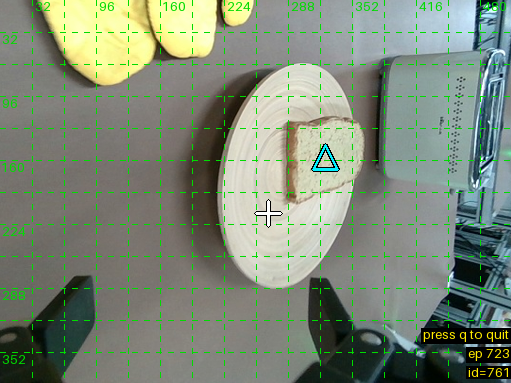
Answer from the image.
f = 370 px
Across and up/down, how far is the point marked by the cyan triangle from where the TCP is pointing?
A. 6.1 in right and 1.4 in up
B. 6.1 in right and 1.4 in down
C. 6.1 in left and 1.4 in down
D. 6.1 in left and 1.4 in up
A.
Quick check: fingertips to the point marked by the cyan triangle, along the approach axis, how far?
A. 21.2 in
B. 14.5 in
B.
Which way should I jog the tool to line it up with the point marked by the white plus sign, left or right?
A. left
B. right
B.
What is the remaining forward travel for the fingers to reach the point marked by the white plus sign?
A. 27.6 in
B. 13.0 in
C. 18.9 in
B.
